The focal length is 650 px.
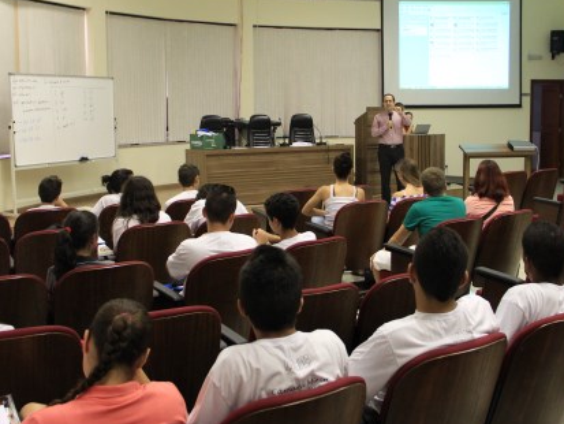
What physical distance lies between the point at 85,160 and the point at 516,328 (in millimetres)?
6955

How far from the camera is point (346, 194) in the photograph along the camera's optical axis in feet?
15.7

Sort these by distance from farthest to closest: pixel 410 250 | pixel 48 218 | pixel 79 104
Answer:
1. pixel 79 104
2. pixel 48 218
3. pixel 410 250

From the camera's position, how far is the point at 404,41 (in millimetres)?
10856

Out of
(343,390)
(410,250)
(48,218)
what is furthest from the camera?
(48,218)

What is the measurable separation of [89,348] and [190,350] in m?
0.61

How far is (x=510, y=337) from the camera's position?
225 cm

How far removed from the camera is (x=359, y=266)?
15.1ft

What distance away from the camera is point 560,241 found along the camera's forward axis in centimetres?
228

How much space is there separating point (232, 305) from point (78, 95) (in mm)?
5954

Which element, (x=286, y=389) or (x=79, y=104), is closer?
(x=286, y=389)

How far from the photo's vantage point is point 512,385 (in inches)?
75.3

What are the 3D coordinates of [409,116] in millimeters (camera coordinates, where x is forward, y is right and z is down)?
(8523, 1675, -1251)

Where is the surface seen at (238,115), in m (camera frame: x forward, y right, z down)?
(10.39, -0.69, -1.53)

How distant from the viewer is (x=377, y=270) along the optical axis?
157 inches

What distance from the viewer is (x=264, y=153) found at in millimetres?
8523

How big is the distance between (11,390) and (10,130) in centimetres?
605

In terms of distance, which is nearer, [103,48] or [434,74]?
[103,48]

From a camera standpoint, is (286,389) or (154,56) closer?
(286,389)

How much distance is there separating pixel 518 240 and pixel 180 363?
2.63 m

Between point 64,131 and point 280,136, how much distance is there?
12.4 ft

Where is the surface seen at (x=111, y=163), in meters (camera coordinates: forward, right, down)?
(9.11, -2.35, -0.67)

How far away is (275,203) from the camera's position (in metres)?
3.25
